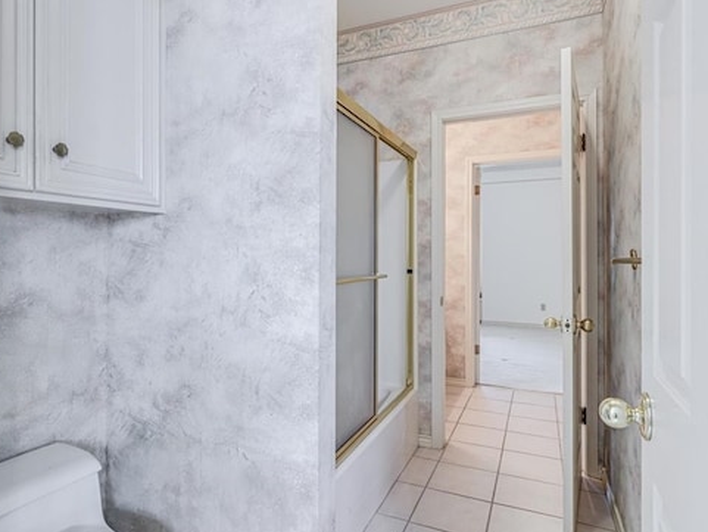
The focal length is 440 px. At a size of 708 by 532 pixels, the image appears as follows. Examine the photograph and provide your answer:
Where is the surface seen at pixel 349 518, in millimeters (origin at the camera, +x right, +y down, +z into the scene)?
(-22, 1066, 1855)

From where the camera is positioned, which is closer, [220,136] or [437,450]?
[220,136]

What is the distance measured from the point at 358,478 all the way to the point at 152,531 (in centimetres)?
87

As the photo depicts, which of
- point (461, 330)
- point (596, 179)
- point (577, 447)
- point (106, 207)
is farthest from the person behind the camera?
point (461, 330)

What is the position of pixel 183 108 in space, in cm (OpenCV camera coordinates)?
(-54, -49, 135)

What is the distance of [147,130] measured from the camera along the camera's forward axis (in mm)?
1332

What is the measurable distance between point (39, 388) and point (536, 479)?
245cm

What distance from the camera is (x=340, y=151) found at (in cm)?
184

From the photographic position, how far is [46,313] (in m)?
1.33

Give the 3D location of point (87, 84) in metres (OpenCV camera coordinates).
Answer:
(-0.73, -0.49, 1.16)

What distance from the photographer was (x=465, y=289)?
447 centimetres

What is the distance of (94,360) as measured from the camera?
1465 millimetres

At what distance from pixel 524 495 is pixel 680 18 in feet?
7.56

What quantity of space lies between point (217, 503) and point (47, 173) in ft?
3.42

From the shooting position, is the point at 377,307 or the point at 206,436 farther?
the point at 377,307

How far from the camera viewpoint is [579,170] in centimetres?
227

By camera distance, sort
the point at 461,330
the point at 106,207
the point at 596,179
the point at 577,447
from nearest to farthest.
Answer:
the point at 106,207 → the point at 577,447 → the point at 596,179 → the point at 461,330

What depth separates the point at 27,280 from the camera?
1.28 metres

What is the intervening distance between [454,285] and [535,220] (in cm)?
358

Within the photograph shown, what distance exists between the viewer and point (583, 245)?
2467 millimetres

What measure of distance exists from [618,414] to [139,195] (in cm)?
131

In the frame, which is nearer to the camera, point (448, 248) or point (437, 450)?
point (437, 450)

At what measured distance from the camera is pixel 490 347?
609 cm
